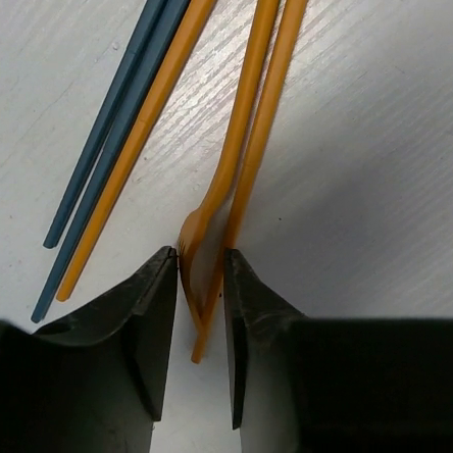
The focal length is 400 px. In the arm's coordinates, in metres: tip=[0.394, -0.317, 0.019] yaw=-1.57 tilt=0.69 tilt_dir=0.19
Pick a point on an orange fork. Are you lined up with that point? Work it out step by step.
Orange fork: at (195, 225)
Going straight down, the gripper lands at: (202, 252)
Offset right in the image ≈ -0.002 m
Offset up in the image ≈ 0.012 m
Image right, in the arm's axes = (cos(yaw), sin(yaw)) = (cos(-1.57), sin(-1.57)) = (0.001, -1.000)
Image up, in the arm's axes = (-sin(yaw), cos(yaw)) = (1.000, 0.001)
Move = offset right × image right + offset up × image up = -0.002 × (0.001, -1.000) + 0.012 × (1.000, 0.001) = (0.012, 0.002) m
New position = tip + move = (0.394, -0.317) + (0.012, 0.002) = (0.406, -0.315) m
Length of the move = √(0.012² + 0.002²) = 0.012 m
Lined up (within 0.02 m)? 0.012 < 0.02, so yes
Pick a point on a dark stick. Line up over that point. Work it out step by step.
Dark stick: at (136, 49)
Going straight down, the gripper lands at: (202, 252)
Offset right in the image ≈ -0.022 m
Offset up in the image ≈ 0.074 m
Image right, in the arm's axes = (cos(yaw), sin(yaw)) = (cos(-1.57), sin(-1.57)) = (0.001, -1.000)
Image up, in the arm's axes = (-sin(yaw), cos(yaw)) = (1.000, 0.001)
Move = offset right × image right + offset up × image up = -0.022 × (0.001, -1.000) + 0.074 × (1.000, 0.001) = (0.074, 0.022) m
New position = tip + move = (0.394, -0.317) + (0.074, 0.022) = (0.468, -0.295) m
Length of the move = √(0.074² + 0.022²) = 0.077 m
Lined up before moving (within 0.02 m)? 0.077 ≥ 0.02, so no
